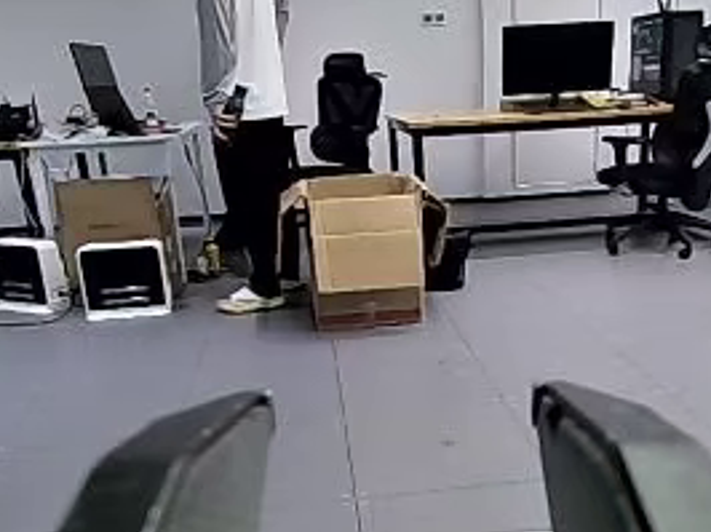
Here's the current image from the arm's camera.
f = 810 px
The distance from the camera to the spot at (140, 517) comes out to 6.8 cm.
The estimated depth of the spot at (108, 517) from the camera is 6.9 cm.
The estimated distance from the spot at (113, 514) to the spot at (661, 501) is 4.6 cm.
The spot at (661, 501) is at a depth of 6.4 cm.
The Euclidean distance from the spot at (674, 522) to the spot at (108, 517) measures 4.7 cm.
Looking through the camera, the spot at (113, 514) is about 6.9 cm away.
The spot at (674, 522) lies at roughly 6.2 cm from the camera.
